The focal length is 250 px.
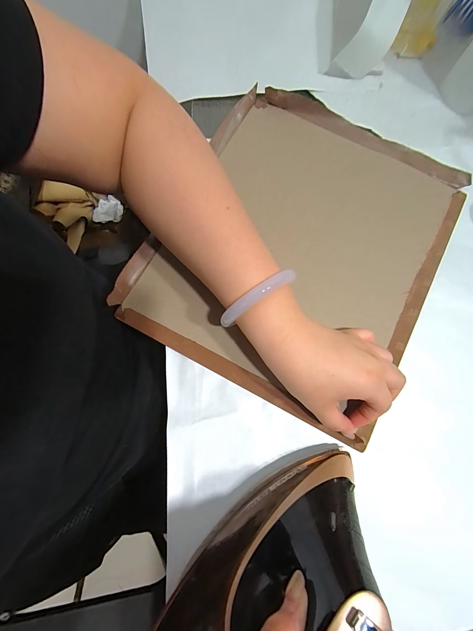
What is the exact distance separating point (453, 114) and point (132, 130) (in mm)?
435

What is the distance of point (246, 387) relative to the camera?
271 mm

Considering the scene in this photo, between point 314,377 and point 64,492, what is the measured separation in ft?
0.873

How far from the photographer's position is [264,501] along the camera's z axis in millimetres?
216

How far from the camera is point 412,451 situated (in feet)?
0.994

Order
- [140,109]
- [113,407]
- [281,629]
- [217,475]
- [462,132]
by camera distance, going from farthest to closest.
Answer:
[462,132]
[113,407]
[217,475]
[140,109]
[281,629]

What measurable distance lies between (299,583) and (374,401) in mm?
139

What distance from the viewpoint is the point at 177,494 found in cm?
24.5

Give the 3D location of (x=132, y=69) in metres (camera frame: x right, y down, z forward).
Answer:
(-0.084, -0.197, 0.207)

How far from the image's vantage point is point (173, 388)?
0.273 metres

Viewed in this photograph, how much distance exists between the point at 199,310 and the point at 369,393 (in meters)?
0.191

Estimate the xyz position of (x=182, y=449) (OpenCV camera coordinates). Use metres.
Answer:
(-0.057, 0.141, 0.255)

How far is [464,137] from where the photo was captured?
0.342m

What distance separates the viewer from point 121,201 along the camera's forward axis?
721 mm

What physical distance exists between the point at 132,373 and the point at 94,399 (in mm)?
61

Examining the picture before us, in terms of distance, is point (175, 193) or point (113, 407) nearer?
point (175, 193)

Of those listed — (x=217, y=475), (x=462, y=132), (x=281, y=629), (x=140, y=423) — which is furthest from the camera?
(x=462, y=132)

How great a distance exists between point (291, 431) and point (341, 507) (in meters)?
0.086

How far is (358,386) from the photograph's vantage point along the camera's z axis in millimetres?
202

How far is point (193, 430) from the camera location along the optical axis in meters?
0.257

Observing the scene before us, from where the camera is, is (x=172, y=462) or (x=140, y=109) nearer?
(x=140, y=109)

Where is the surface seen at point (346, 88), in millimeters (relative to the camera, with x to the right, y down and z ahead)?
(162, -334, 370)

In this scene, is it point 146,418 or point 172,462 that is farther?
point 146,418
